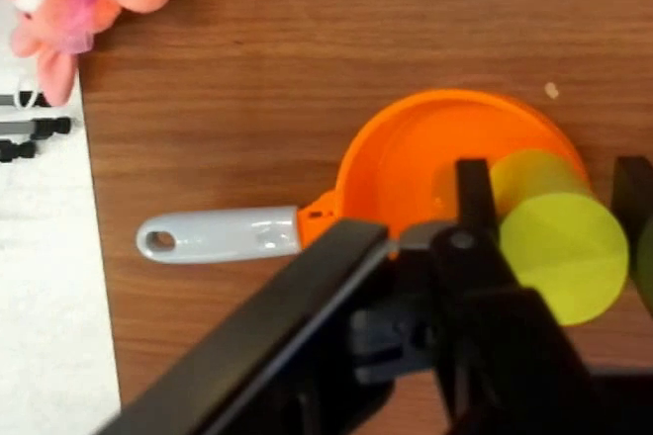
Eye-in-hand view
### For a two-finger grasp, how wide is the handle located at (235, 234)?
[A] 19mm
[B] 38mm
A

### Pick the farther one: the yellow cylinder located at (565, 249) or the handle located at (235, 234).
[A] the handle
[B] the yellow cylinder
A

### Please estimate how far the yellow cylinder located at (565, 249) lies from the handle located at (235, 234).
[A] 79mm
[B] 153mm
B

